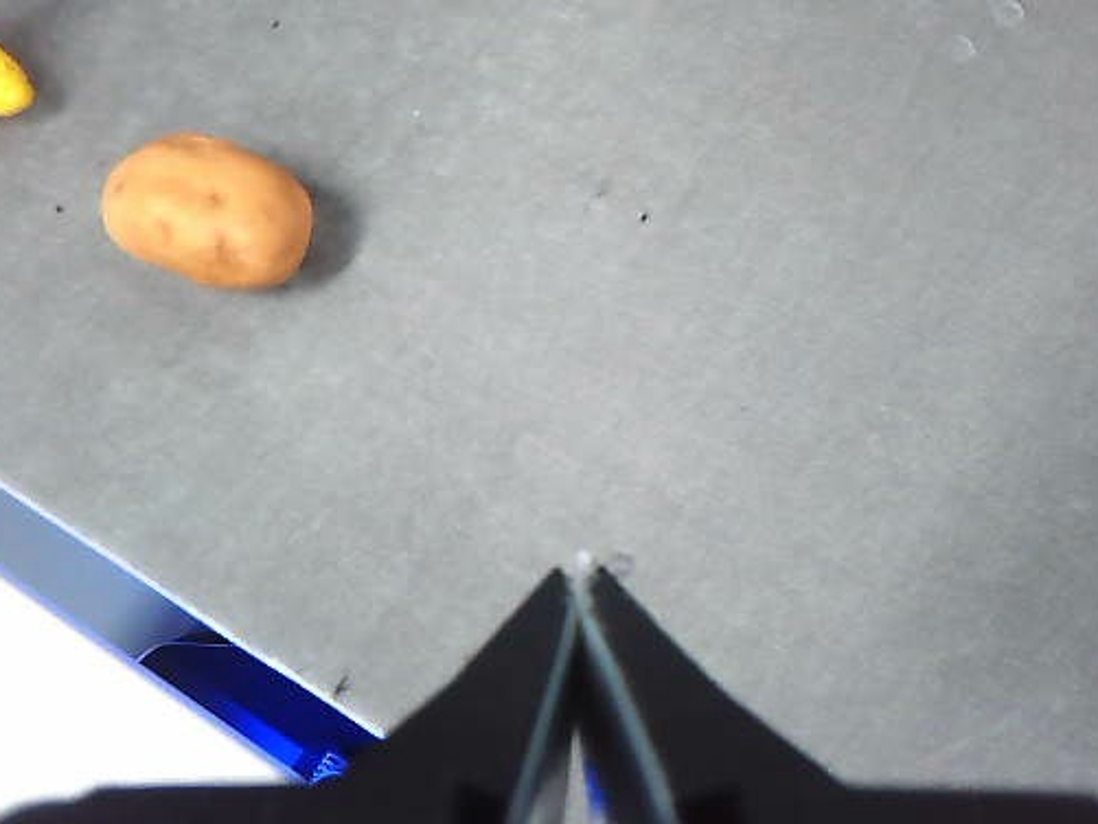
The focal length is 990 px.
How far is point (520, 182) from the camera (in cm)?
47.4
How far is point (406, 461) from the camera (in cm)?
43.1
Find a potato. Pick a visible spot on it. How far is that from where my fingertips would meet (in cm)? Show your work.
Where the fingertips would meet: at (581, 590), depth ≈ 13.4 cm
Potato: at (202, 207), depth ≈ 41.1 cm
Forward = object depth - fingertip depth = 41.1 - 13.4 = 27.7 cm
Right of the fingertips ≈ -15.7 cm
Down from the fingertips ≈ -10.6 cm
Straight-line distance = √(forward² + right² + down²) = √(27.7² + (-15.7)² + (-10.6)²) = 33.6 cm
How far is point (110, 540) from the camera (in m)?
0.422
